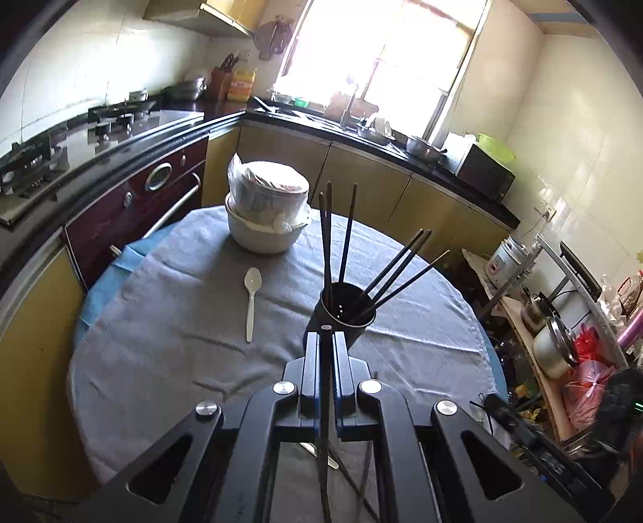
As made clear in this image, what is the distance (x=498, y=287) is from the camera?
104.9 centimetres

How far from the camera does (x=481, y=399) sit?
0.39m

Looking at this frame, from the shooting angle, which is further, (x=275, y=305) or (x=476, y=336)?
(x=476, y=336)

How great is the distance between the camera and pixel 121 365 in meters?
0.24

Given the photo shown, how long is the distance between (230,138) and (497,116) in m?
1.84

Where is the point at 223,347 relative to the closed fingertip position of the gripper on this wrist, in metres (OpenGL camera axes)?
(-0.141, -0.069, -0.198)

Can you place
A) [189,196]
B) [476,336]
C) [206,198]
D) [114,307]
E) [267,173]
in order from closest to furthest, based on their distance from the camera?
[114,307] → [267,173] → [476,336] → [189,196] → [206,198]

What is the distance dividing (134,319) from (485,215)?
1.61m

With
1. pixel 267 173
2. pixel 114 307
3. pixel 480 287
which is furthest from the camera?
pixel 480 287

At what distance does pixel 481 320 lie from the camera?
2.952ft

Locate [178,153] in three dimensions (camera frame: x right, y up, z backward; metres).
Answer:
(-0.373, 0.321, -0.509)

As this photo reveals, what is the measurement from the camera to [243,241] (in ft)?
1.53

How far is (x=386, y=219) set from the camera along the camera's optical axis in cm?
126.3

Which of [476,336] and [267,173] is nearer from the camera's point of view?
[267,173]

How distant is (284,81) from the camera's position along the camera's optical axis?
1256mm

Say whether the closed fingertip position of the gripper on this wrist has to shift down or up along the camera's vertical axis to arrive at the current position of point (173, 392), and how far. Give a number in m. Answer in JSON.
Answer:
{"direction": "down", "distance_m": 0.116}

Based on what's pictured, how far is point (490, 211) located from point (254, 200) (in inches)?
54.37

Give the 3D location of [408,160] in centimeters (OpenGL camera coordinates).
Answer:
(44.4, 58.3, -109.8)

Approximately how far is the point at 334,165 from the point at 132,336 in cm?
106.8

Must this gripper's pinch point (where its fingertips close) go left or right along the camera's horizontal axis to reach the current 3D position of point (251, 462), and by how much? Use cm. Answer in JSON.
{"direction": "left", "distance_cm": 1.6}

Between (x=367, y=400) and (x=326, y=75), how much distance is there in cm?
180.7

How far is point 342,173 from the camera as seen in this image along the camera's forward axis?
1107mm

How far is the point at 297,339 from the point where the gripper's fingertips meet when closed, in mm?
263

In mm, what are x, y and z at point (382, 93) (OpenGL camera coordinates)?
(421, 1257, -1319)

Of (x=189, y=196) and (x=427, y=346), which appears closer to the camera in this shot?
(x=427, y=346)

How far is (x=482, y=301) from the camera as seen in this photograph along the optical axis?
3.558 ft

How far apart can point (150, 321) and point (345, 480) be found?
1.175 ft
